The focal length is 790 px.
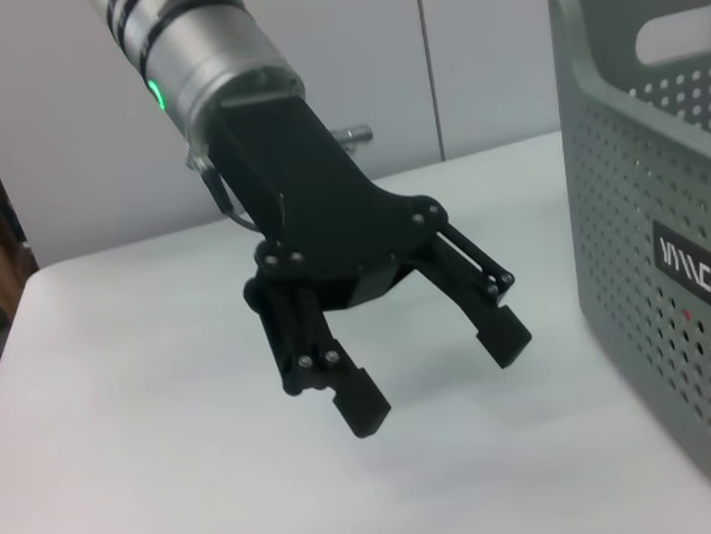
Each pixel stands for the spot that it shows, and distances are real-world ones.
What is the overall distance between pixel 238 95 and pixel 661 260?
0.187 metres

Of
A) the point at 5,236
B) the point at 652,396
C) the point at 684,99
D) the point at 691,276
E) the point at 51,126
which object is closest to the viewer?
the point at 691,276

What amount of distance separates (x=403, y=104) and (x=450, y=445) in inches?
15.88

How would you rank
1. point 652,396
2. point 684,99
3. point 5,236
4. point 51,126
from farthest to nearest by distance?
point 5,236
point 51,126
point 684,99
point 652,396

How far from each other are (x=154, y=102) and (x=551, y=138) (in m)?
0.356

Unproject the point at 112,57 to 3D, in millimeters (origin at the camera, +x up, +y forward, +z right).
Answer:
(170, 655, -197)

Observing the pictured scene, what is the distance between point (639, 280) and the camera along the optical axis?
345 mm

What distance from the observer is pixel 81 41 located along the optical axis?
64.7 cm

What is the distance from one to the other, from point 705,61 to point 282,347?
30.3 cm

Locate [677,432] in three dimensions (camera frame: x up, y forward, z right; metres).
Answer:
(-0.072, 0.345, 0.140)

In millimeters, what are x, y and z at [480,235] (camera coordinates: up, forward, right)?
(23, 583, 92)

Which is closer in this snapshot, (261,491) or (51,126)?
(261,491)

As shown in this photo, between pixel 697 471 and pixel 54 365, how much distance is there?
0.394 meters

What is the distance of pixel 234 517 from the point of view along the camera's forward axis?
0.370 m

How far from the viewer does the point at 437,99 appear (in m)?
0.717

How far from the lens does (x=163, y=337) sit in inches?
21.12

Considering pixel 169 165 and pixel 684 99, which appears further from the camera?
pixel 169 165

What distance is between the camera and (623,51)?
0.431 metres

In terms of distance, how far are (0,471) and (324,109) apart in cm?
40.0

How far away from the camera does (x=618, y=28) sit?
0.425m

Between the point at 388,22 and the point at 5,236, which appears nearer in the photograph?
the point at 388,22

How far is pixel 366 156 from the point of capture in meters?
0.730

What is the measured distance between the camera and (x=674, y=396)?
0.337 metres
